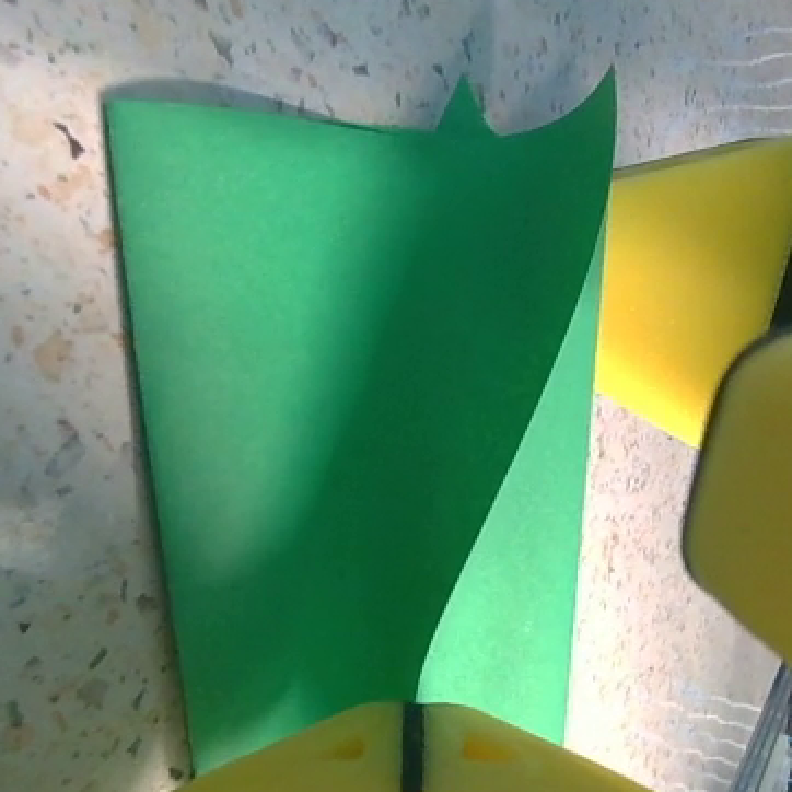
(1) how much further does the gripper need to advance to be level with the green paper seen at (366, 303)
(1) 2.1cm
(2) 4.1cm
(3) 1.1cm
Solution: (2) 4.1cm
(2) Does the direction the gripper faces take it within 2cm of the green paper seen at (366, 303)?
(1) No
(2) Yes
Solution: (1) No
